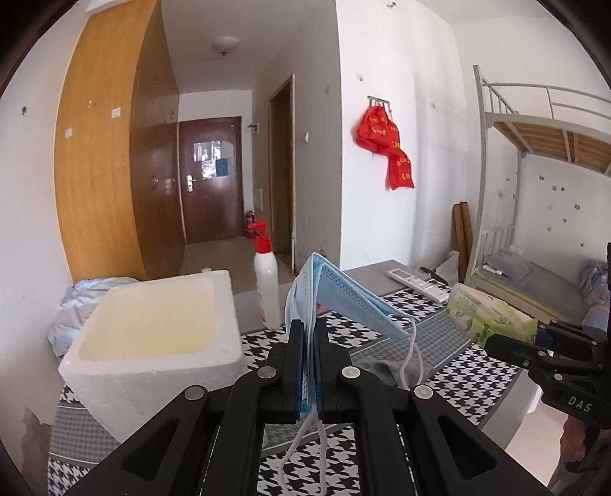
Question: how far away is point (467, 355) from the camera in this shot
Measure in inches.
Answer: The camera is 13.0 in from point (467, 355).

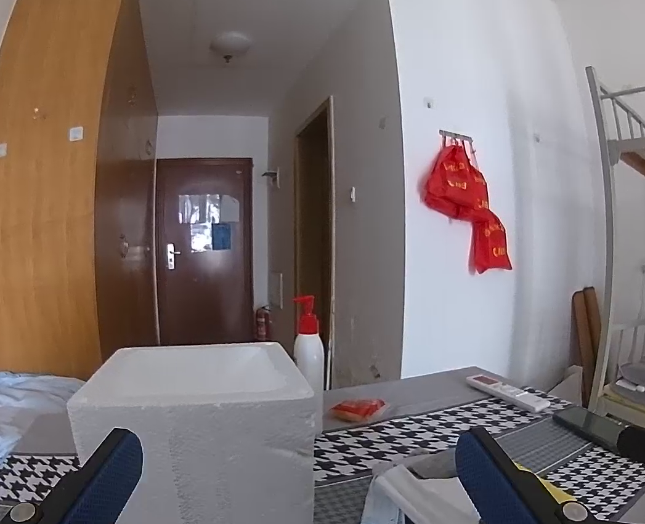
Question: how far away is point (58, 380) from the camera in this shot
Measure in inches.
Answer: The camera is 45.7 in from point (58, 380).

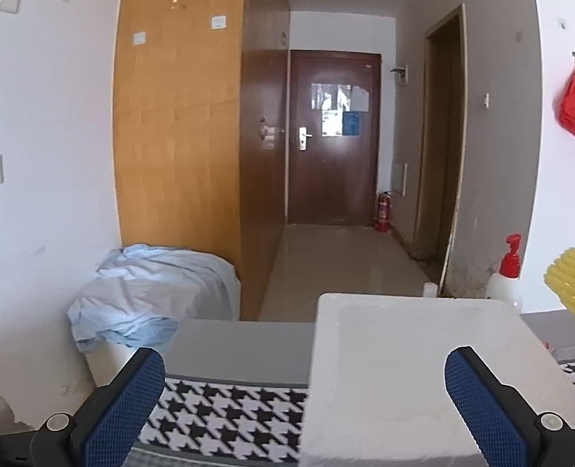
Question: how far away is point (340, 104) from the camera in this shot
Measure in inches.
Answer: The camera is 142.7 in from point (340, 104).

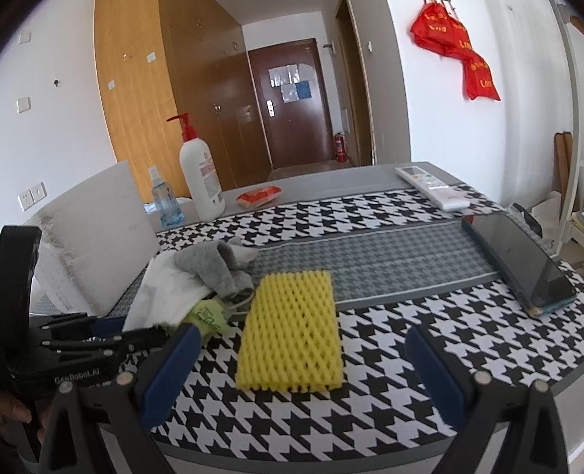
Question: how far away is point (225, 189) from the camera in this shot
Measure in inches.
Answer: The camera is 75.6 in from point (225, 189).

